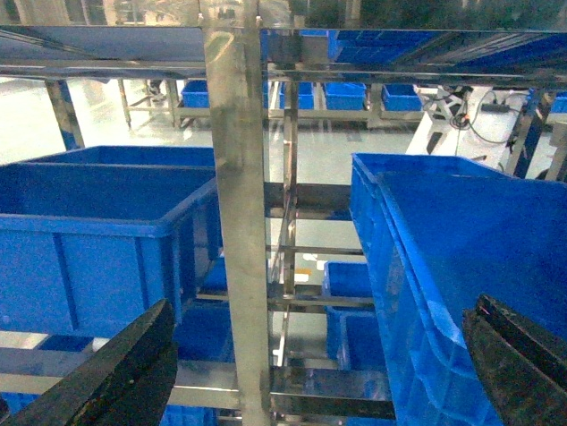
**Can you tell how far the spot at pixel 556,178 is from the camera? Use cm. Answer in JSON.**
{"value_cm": 97.4}

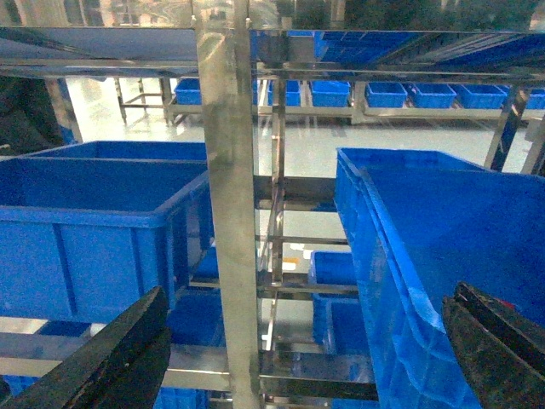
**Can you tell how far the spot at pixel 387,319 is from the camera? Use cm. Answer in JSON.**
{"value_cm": 36.1}

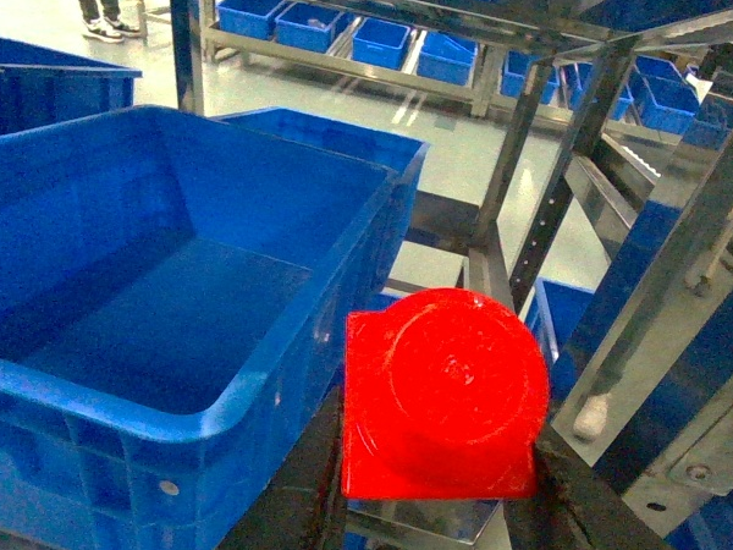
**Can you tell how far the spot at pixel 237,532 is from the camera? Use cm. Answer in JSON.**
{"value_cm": 6.4}

